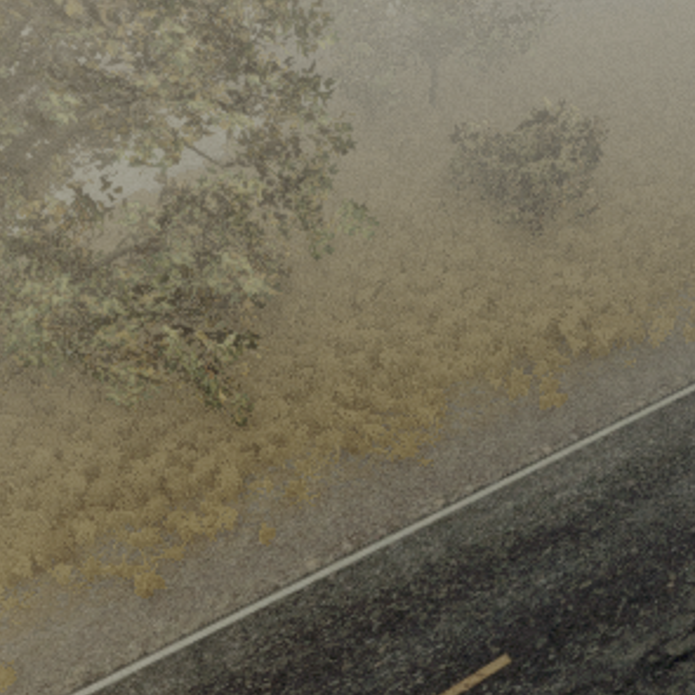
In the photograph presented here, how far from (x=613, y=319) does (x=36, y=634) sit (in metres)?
15.1

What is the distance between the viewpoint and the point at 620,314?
2080 centimetres

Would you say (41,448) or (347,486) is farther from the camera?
(41,448)

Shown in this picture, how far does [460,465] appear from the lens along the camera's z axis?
16500 mm

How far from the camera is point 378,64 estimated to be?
33.6 m

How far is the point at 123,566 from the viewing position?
583 inches

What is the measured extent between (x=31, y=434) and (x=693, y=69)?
113 ft

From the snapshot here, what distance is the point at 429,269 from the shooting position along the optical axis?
2313 centimetres

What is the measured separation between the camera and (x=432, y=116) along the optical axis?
110 feet

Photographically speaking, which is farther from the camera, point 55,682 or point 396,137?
point 396,137

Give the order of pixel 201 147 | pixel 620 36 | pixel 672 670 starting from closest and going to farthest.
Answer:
pixel 672 670 < pixel 201 147 < pixel 620 36

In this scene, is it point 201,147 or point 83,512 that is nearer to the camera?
point 83,512

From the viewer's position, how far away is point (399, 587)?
44.6 ft

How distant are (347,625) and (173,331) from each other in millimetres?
6382

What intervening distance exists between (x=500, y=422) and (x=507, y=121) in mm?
19008

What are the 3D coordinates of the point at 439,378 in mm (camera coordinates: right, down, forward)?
(2356, 814, 19100)

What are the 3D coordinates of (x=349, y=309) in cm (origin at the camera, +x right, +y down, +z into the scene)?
(20, -90, 2185)

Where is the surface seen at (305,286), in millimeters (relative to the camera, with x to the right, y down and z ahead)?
(-1047, -1582, 23199)

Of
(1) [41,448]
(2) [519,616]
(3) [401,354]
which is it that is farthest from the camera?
(3) [401,354]

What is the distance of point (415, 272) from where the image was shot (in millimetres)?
22920

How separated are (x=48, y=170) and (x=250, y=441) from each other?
6778 millimetres

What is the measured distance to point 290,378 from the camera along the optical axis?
66.1ft
